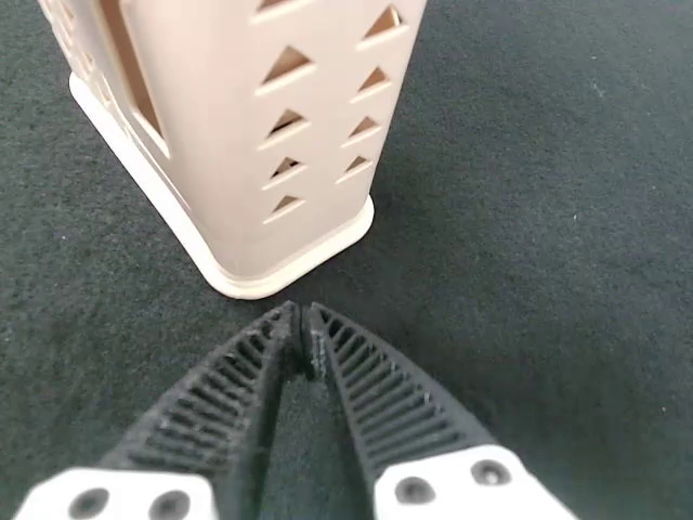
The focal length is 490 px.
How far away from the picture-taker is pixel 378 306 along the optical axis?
0.173 meters

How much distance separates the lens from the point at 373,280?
17.8 cm

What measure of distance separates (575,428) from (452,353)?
45mm

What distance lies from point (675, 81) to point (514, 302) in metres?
0.170

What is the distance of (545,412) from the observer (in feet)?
0.529

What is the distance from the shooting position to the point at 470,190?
20.3cm

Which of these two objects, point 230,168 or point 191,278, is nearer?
point 230,168

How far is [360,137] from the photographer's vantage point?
13.6 cm

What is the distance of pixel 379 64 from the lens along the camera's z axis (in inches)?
4.56

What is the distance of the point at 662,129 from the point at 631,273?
89 millimetres

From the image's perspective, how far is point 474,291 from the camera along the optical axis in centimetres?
18.0

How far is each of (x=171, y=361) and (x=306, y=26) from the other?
110 mm

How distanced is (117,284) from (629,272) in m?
0.190

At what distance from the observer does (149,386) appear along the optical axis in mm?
152

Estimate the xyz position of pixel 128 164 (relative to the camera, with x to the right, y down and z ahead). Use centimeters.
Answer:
(-8.1, -3.4, 19.0)

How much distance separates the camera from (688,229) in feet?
0.677

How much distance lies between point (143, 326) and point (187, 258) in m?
0.028

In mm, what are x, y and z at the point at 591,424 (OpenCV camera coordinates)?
(82, 56, 161)

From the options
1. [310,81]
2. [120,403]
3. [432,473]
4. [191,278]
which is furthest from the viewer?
[191,278]

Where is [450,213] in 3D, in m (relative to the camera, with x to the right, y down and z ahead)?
(0.045, -0.015, 0.196)

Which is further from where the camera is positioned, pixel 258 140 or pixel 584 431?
pixel 584 431

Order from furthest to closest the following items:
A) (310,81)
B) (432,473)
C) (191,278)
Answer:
(191,278) > (310,81) > (432,473)

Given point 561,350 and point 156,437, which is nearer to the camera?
point 156,437
